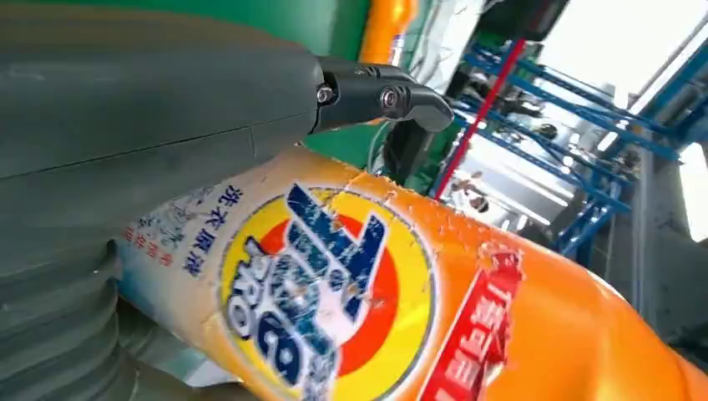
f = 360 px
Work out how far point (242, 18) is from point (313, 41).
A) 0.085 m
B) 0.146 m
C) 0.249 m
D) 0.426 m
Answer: B)
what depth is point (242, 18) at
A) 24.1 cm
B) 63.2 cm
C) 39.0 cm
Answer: C)
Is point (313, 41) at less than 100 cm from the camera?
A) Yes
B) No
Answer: A)
